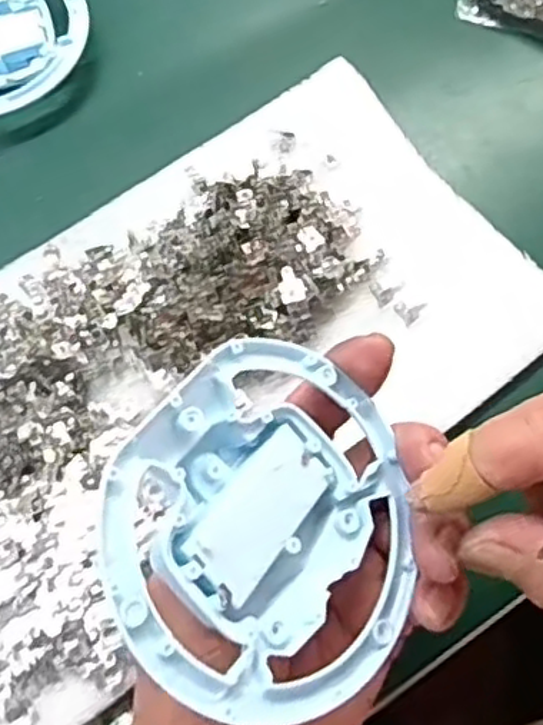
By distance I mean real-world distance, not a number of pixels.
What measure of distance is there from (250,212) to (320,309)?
0.056 m

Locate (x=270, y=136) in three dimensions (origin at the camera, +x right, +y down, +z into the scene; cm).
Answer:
(-0.1, -11.6, 40.3)

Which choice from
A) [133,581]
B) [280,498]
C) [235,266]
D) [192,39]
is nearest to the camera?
[133,581]

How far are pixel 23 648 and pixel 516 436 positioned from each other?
22.3cm

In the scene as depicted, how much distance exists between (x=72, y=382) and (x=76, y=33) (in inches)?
7.70

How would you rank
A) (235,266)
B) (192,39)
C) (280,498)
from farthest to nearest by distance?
(192,39)
(235,266)
(280,498)

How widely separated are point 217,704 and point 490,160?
0.930ft

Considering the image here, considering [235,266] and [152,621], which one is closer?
[152,621]

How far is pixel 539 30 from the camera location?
1.369ft

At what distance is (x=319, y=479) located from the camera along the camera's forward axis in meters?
0.273

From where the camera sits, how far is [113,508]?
232mm

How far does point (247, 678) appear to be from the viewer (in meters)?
0.241

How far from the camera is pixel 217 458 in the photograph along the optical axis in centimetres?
26.6

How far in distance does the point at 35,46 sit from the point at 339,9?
17.2 centimetres

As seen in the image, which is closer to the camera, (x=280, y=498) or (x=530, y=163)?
(x=280, y=498)

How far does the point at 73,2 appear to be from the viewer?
1.434ft

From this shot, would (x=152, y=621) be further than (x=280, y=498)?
No

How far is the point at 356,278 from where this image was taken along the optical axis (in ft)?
1.235

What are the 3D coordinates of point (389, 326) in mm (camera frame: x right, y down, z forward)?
(54, -17, 367)

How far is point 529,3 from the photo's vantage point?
407mm

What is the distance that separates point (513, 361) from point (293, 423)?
137 millimetres

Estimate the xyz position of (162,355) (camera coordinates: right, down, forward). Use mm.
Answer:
(-47, -5, 366)

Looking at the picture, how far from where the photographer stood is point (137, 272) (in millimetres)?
386
